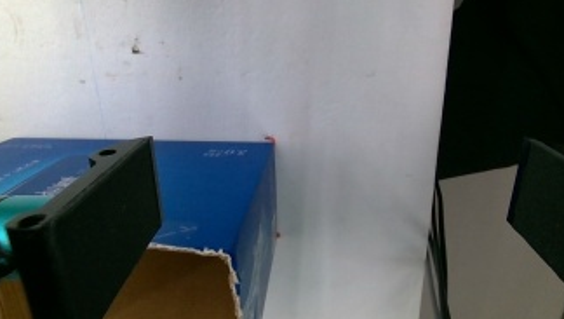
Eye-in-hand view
which nearer the point at <496, 305> or the torn blue box at <220, 196> = the torn blue box at <220, 196>
depth at the point at <350, 307> = 38.9 centimetres
further back: the point at <7, 95> or the point at <397, 46> = the point at <7, 95>
nearer the camera, the point at <265, 274> or the point at <349, 169> = the point at <265, 274>
